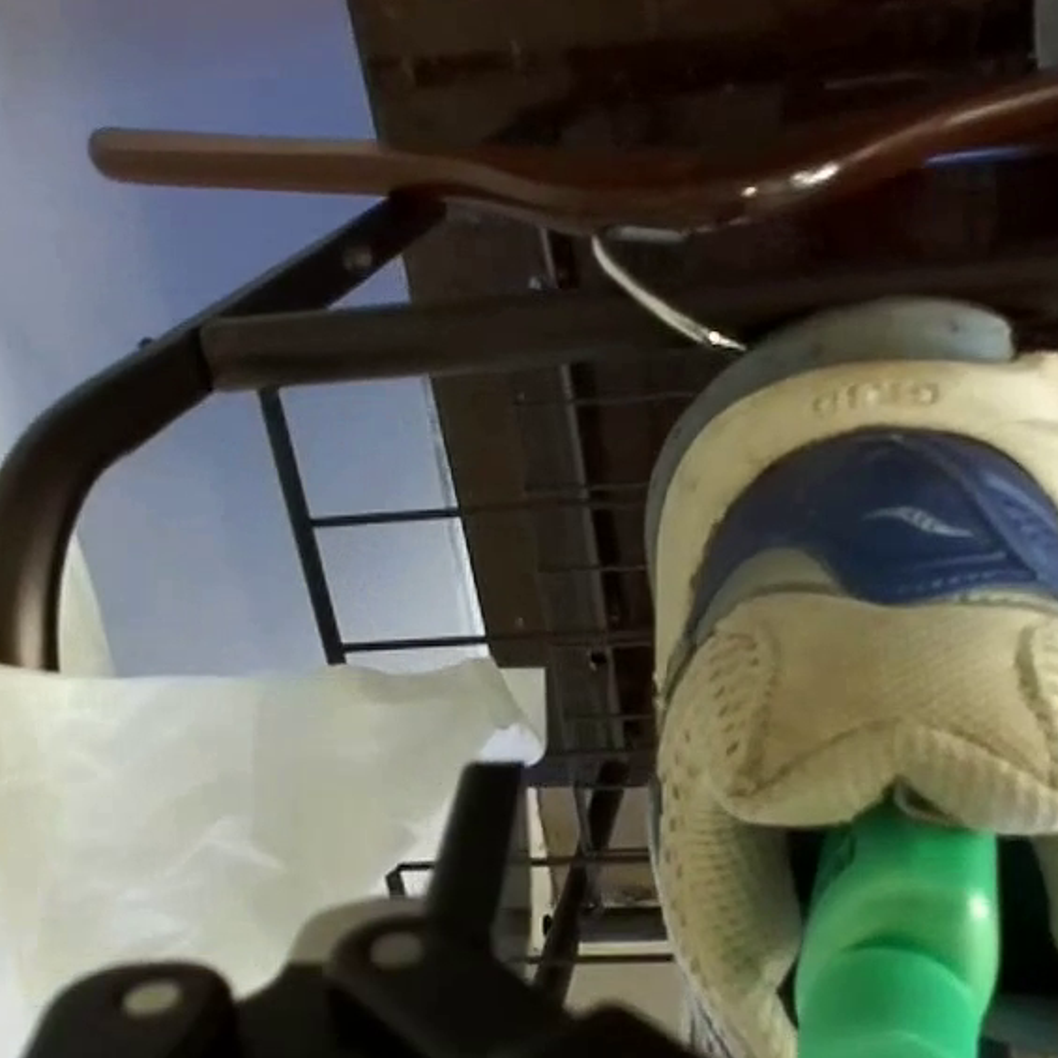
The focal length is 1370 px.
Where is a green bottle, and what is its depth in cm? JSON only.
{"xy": [899, 963], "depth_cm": 17.9}
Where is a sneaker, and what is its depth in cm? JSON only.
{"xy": [882, 476], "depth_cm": 20.3}
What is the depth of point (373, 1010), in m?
0.107
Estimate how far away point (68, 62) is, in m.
0.753
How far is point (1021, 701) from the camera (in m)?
0.177
